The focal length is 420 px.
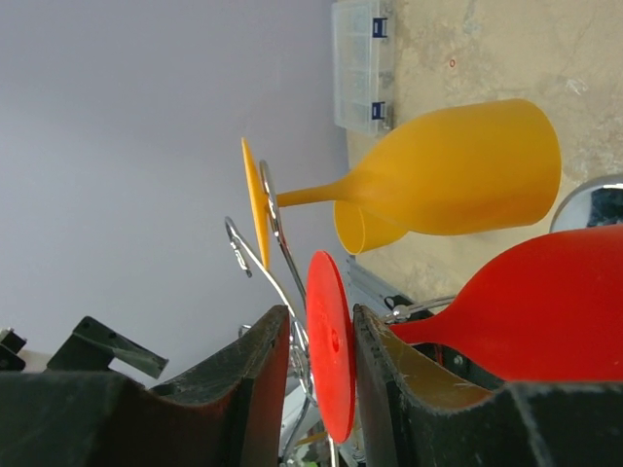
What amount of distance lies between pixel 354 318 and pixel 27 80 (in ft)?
2.44

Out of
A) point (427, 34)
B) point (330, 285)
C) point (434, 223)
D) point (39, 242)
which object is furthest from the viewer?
point (39, 242)

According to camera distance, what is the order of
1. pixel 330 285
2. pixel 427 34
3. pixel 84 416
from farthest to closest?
pixel 427 34 > pixel 330 285 > pixel 84 416

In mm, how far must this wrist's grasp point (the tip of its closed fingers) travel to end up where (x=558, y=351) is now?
100

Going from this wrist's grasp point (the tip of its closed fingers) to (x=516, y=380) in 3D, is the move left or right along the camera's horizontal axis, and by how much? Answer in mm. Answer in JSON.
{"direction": "right", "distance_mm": 79}

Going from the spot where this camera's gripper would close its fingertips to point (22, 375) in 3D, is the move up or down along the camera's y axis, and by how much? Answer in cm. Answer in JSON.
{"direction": "up", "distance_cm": 1.7}

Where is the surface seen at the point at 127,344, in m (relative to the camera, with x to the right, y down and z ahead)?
(-0.183, 0.111, 0.422)

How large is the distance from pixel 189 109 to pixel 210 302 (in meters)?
0.38

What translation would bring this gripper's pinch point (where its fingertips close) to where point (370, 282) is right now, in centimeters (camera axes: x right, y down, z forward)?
(12.0, 7.4, 72.9)

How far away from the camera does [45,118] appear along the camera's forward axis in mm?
681

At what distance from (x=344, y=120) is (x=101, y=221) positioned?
46.4 cm

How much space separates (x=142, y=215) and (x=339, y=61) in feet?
1.45

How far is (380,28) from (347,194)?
464mm

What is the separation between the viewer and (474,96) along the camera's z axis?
1.671 ft

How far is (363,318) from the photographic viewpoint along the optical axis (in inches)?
4.86

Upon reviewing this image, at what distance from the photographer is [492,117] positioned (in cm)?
23.3

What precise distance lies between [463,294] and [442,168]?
0.233ft

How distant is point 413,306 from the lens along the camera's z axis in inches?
28.49

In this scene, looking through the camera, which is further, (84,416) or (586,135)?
(586,135)

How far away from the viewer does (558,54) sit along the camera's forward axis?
39.9cm

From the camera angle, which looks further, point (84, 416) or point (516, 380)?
point (516, 380)

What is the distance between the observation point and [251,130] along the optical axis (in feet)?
2.64

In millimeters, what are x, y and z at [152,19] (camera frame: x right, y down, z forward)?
(-260, -349, 697)

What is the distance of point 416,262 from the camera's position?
70.9 cm

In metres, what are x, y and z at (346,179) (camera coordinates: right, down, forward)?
(0.020, -0.032, 0.249)

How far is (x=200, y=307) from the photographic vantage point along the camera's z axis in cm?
86.3

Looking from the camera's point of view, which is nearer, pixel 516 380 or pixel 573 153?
pixel 516 380
